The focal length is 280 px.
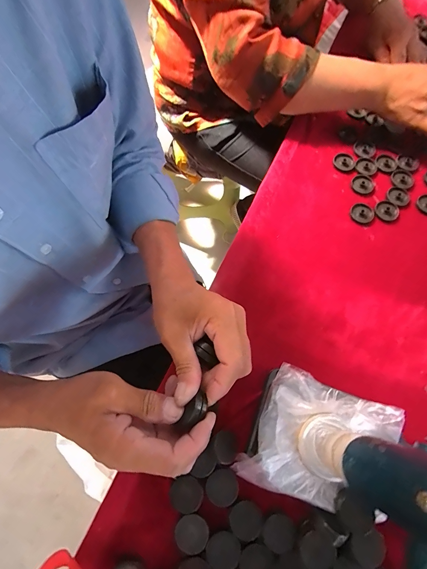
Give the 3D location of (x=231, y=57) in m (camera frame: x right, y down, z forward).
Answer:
(0.025, -0.313, 0.393)

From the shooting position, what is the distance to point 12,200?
216mm

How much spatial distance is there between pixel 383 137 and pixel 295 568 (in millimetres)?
595

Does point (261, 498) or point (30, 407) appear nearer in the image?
point (30, 407)

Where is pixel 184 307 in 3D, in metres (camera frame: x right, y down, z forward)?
(-0.026, 0.020, 0.238)

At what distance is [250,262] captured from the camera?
37.6cm

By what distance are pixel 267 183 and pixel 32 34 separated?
1.035 ft

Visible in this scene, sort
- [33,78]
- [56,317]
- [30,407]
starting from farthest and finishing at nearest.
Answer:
1. [56,317]
2. [30,407]
3. [33,78]

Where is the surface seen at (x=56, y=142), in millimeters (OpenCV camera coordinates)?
(-118, -107, 210)

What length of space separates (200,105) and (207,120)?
32 millimetres

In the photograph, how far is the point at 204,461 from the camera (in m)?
0.286

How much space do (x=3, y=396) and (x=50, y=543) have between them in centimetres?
107.0

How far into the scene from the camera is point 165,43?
552 millimetres

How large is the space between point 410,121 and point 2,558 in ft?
5.038

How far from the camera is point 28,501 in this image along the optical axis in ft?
2.957

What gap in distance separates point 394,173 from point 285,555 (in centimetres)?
50.6

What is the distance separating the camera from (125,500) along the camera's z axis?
0.284 m

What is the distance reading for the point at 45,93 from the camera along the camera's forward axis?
0.192 meters

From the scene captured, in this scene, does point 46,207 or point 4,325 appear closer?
point 46,207

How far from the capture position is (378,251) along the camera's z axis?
1.294ft

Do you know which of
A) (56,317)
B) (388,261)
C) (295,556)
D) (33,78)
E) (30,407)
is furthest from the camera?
(388,261)

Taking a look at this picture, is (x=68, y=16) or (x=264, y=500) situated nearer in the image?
(x=68, y=16)

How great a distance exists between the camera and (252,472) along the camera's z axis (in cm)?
27.4
